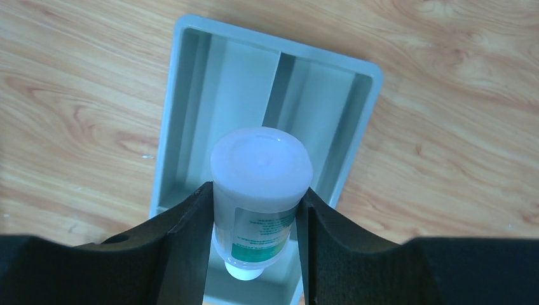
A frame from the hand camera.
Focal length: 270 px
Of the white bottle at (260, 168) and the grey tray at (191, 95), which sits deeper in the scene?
The grey tray.
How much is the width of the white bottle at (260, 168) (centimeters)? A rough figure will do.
About 4 centimeters.
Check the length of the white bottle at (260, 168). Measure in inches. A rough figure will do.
About 3 inches.
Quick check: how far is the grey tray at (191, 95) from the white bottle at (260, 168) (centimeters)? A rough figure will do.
About 13 centimeters.
